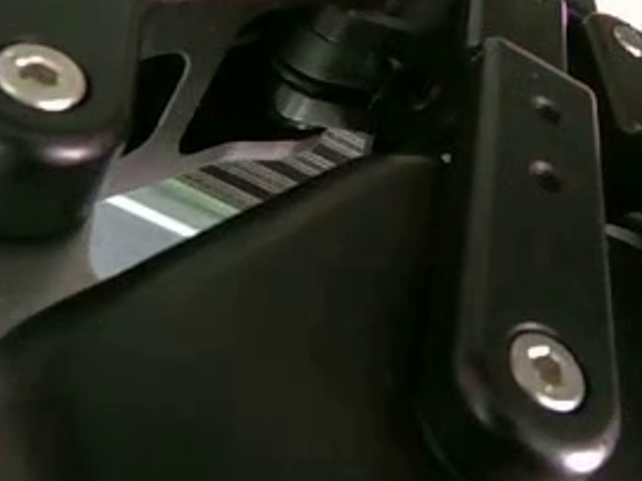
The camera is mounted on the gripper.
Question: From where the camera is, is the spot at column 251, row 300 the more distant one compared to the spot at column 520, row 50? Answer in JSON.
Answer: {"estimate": false}

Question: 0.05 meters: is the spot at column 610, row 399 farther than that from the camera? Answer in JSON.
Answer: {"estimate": true}

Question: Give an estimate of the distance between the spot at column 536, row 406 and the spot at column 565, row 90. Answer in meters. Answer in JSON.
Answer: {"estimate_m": 0.047}

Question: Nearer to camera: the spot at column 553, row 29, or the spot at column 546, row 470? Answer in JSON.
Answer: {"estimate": "spot at column 546, row 470"}

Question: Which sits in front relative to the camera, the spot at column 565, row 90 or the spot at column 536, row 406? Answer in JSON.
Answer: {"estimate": "spot at column 536, row 406"}

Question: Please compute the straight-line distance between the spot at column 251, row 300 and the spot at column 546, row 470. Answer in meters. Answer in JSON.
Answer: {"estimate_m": 0.026}

